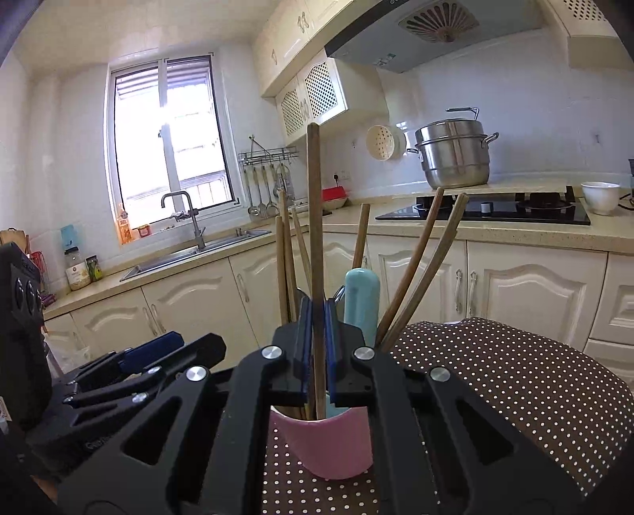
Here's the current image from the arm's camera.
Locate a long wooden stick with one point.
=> (x=315, y=222)
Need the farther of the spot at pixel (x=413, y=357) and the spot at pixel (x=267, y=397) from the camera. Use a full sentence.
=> Between the spot at pixel (x=267, y=397) and the spot at pixel (x=413, y=357), the one that lies farther from the camera is the spot at pixel (x=413, y=357).
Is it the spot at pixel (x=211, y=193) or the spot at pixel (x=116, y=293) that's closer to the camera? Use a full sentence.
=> From the camera's viewpoint, the closer of the spot at pixel (x=211, y=193) and the spot at pixel (x=116, y=293) is the spot at pixel (x=116, y=293).
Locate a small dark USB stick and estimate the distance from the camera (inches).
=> I don't see a small dark USB stick.
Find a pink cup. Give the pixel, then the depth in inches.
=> (x=329, y=448), 5.2 inches
